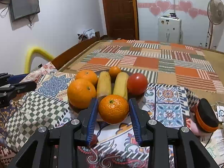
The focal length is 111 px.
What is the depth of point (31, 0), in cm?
83.1
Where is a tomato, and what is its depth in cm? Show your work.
Position in the image: (137, 84)
Endpoints: (135, 95), (138, 72)
Size in the image = √((138 - 135)² + (95 - 72)²) = 23 px
Actual size ≈ 5.0 cm
Depth = focal length · actual size / size in the image = 111 · 5.0 / 23 = 24.1 cm
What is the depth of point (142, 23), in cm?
186.4
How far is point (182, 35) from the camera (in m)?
1.64
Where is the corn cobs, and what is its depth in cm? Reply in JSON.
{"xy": [104, 85], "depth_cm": 26.0}
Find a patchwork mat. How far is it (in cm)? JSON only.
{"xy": [151, 61], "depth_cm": 80.2}
